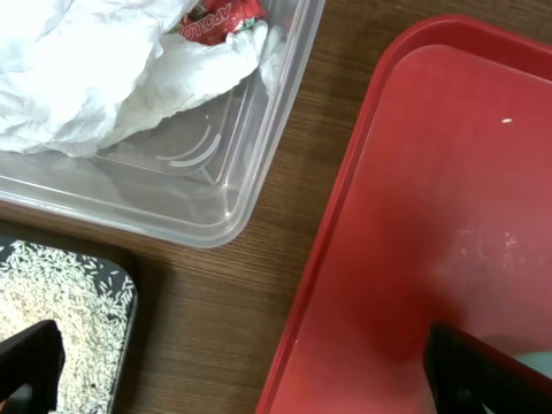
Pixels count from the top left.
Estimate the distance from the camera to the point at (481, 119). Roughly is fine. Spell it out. Twenty-seven centimetres.
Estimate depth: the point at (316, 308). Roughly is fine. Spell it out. Twenty-eight centimetres.
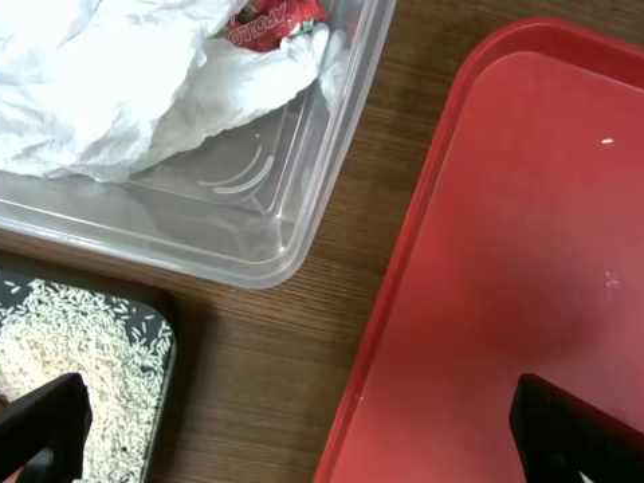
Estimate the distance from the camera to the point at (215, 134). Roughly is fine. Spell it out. Twenty-three centimetres.
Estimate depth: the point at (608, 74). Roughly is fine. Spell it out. Twenty-five centimetres.
